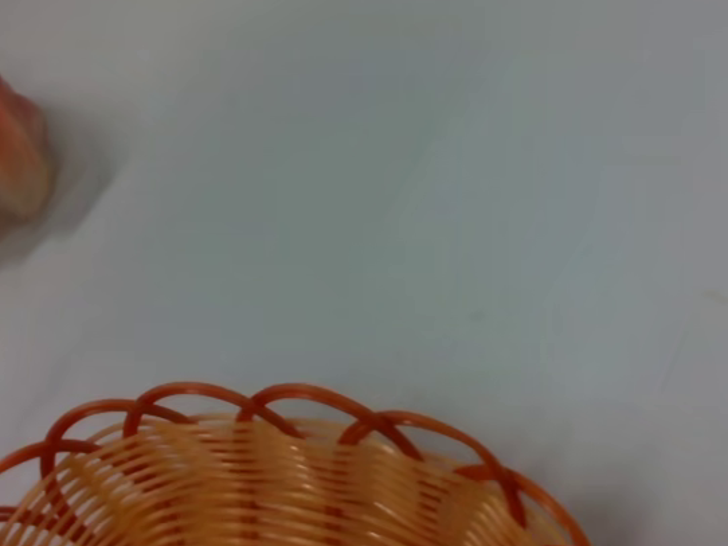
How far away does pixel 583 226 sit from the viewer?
0.814 feet

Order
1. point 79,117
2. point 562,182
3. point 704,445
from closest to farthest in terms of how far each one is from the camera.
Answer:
1. point 704,445
2. point 562,182
3. point 79,117

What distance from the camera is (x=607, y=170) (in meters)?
0.253

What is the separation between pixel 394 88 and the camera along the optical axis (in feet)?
0.927

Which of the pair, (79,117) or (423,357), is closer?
(423,357)

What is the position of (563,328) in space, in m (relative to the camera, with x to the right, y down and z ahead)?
(0.058, 0.016, 0.237)

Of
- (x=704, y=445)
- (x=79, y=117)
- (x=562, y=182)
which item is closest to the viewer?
(x=704, y=445)

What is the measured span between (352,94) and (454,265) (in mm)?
76

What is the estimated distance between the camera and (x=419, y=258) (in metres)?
0.256

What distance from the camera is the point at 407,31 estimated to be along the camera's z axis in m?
0.290

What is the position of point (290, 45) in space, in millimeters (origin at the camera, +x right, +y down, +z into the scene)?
(-27, -83, 300)

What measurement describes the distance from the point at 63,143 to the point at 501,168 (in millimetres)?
162

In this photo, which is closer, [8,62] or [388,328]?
[388,328]

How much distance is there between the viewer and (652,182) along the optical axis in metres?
0.249

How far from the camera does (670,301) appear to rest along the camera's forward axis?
234mm

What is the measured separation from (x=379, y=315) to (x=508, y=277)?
41 mm

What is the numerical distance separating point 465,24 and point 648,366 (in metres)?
0.134

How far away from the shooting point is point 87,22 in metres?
0.326

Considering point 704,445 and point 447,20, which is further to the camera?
point 447,20

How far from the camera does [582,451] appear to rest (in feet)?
0.733

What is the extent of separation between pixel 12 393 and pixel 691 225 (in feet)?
0.722

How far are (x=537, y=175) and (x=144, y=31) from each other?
164mm

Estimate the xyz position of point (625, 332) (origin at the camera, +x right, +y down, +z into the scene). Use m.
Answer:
(0.074, 0.017, 0.233)
